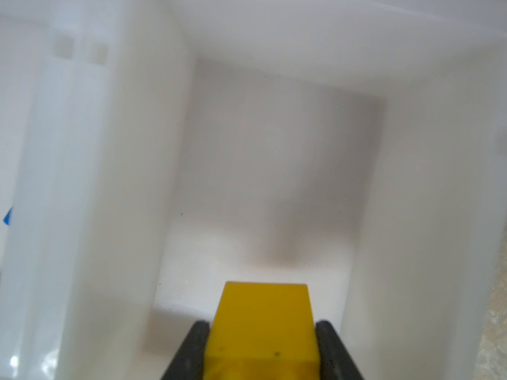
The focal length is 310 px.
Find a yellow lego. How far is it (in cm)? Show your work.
Pixel: (262, 360)
Edge pixels: (204, 363), (319, 364)
Apparent size = sqrt((319 - 204)^2 + (364 - 363)^2) = 115 px
Actual size ≈ 2.8 cm
Distance from the camera = focal length * actual size / apparent size = 310 * 2.8 / 115 = 7.5 cm
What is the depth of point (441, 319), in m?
0.085
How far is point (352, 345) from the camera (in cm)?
14.3
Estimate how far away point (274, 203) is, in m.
0.158
